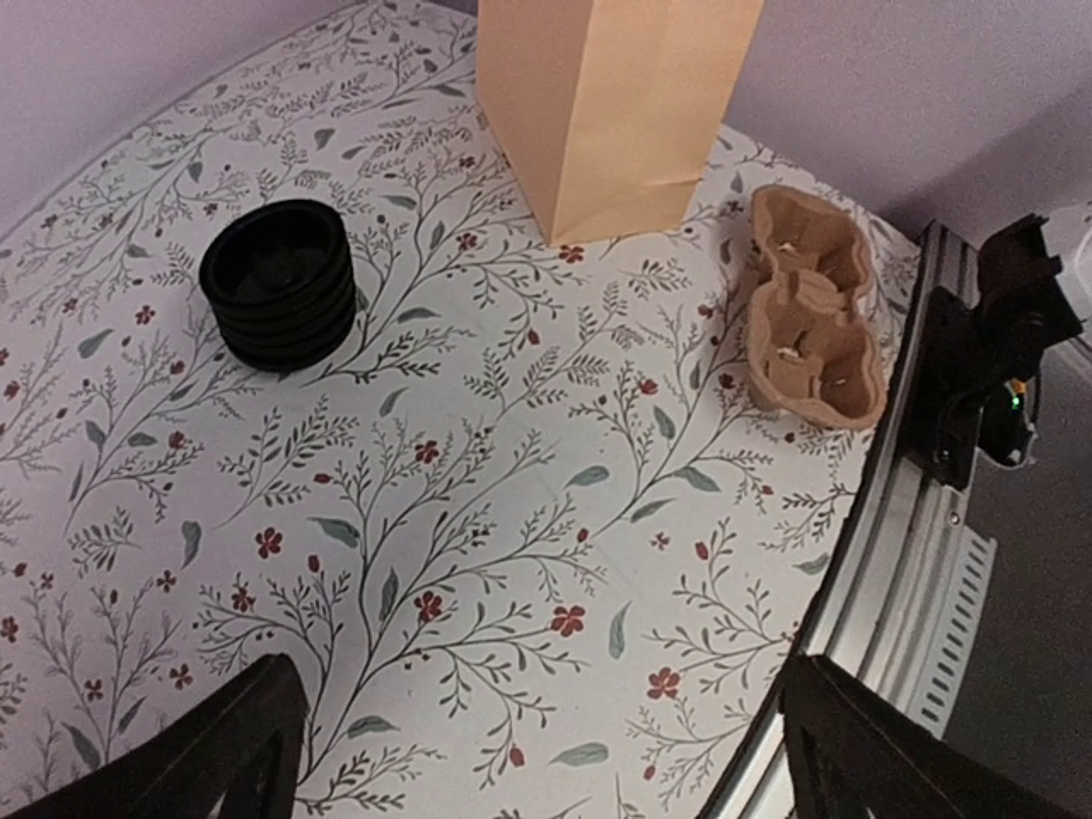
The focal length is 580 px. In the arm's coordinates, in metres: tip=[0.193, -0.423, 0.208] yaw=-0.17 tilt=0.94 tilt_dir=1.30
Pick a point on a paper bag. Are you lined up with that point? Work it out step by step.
Paper bag: pixel (604, 94)
Spot straight below the gripper: (491, 690)
Offset right in the picture: about 0.045 m
Offset up in the picture: about 0.300 m
Picture right, in the arm's axes = (cos(yaw), sin(yaw)) = (cos(-0.17), sin(-0.17)) = (0.986, -0.169)
Picture up, in the arm's axes = (-sin(yaw), cos(yaw)) = (0.169, 0.986)
Move = offset right * picture right + offset up * picture up = 0.045 * (0.986, -0.169) + 0.300 * (0.169, 0.986) = (0.095, 0.288) m
New position = tip + move = (0.193, -0.423) + (0.095, 0.288) = (0.288, -0.135) m
Distance to move = sqrt(0.095^2 + 0.288^2) = 0.303 m
Lined up (within 0.02 m)? 0.303 >= 0.02, so no
